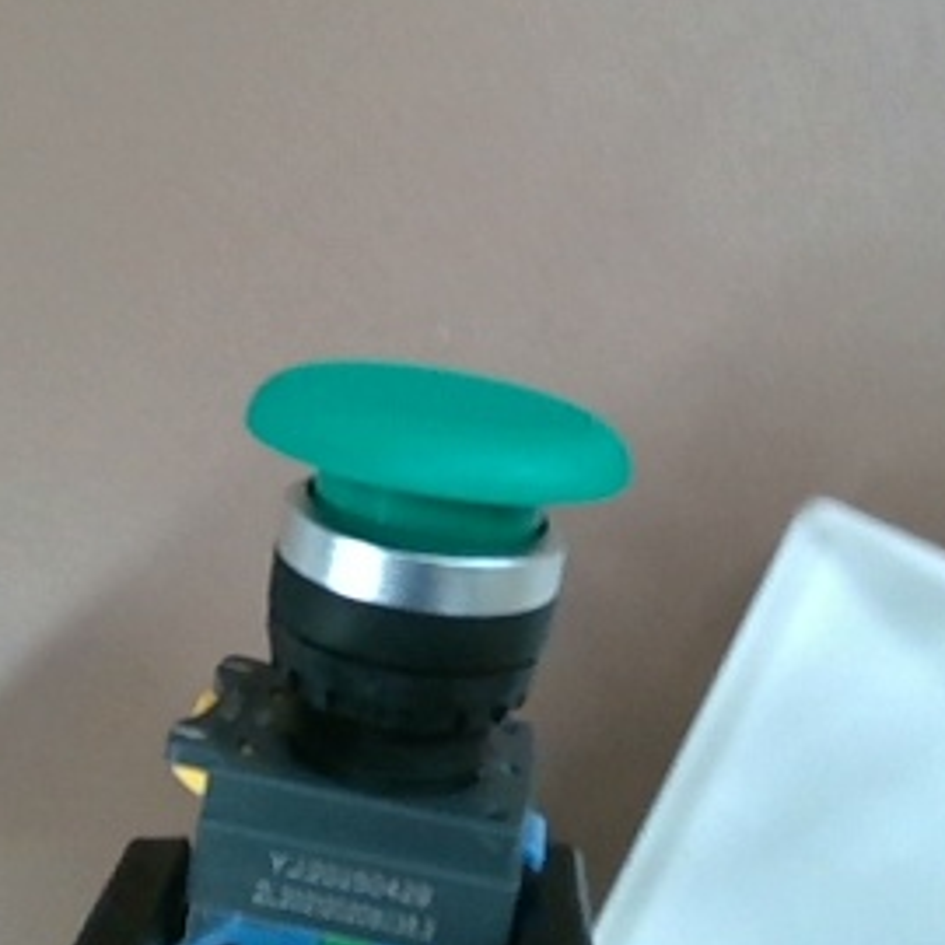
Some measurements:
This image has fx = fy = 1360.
### How long would the green-capped push button at pixel (432, 460) be if I held it up to a ruler, in cm?
3.7

### What distance separates the green-capped push button at pixel (432, 460) from the camera, in cm?
13.3

